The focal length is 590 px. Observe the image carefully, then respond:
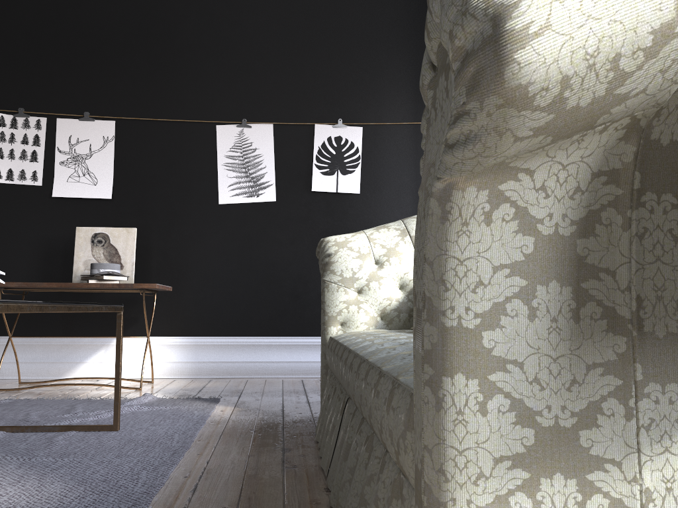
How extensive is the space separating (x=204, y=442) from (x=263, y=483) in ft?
2.12

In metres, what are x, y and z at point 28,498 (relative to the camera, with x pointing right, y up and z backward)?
(-0.88, -0.66, -1.66)

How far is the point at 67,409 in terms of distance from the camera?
3.14 m

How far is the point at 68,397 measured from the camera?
3.59m

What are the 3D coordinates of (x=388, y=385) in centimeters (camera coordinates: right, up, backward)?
(10, -23, -112)

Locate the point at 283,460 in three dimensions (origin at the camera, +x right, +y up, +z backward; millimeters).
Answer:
(-203, -717, -2158)

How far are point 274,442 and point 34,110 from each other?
3.72m

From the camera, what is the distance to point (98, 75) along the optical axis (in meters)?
4.78

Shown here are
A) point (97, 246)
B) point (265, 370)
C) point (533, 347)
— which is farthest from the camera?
point (265, 370)

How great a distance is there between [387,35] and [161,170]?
2235 millimetres

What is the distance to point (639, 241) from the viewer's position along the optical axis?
0.74 meters

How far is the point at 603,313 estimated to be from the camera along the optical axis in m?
0.74

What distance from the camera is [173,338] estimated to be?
4.67 meters

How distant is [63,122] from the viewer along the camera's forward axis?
4718 millimetres

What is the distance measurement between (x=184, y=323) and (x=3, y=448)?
96.4 inches

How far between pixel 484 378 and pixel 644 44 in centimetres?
40

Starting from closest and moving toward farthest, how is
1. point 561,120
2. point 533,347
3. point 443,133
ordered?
point 561,120 < point 443,133 < point 533,347

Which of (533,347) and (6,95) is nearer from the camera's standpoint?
(533,347)

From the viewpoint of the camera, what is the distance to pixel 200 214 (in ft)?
15.7

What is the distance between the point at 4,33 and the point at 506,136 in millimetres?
5307

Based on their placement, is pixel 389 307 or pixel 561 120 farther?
pixel 389 307

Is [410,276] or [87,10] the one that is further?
[87,10]

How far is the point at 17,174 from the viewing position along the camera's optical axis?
15.3 ft
